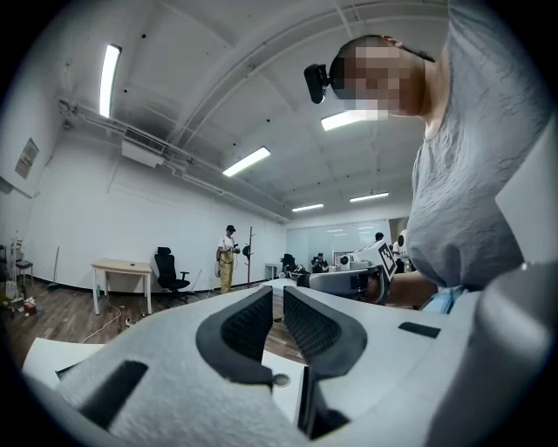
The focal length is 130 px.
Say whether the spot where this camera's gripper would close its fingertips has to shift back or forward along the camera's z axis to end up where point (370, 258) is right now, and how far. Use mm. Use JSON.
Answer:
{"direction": "forward", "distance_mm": 99}

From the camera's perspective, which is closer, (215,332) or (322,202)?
(215,332)

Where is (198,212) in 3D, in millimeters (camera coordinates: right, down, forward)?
(-2276, -286, 3363)

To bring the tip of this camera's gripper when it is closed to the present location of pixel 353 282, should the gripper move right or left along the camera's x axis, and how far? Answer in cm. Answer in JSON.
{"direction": "right", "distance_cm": 10.6}

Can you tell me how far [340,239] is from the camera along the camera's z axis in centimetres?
512.5

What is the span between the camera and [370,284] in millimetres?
183

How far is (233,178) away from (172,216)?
7.129 feet

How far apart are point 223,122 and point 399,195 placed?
6322mm

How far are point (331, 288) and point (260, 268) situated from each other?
17.459 ft

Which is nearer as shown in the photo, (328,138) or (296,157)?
(328,138)

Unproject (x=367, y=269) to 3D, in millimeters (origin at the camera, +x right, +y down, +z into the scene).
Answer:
(147, 78, 190)

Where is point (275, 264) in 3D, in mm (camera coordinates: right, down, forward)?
(-142, 1779, 5389)

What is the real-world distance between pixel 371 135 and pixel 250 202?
12.918ft

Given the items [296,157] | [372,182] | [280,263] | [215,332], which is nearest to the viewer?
[215,332]

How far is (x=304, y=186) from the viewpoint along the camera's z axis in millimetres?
4976

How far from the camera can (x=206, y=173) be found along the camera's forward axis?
3355 millimetres

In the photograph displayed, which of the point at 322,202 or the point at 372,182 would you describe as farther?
the point at 322,202

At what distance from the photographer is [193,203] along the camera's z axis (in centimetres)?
324.4

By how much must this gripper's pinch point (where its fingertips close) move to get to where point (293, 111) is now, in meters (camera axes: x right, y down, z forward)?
(0.263, -2.201, 1.975)

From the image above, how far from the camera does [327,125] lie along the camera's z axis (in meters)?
1.559

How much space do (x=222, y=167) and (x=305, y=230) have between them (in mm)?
4377

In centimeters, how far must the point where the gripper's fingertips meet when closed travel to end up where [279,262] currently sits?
627.7

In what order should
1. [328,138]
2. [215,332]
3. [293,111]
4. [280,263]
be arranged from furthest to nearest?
[280,263]
[328,138]
[293,111]
[215,332]

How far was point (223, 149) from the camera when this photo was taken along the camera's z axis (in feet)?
9.933

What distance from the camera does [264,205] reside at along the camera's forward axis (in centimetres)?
537.2

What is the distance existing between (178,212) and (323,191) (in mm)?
5174

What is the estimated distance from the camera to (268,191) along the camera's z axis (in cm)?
543.9
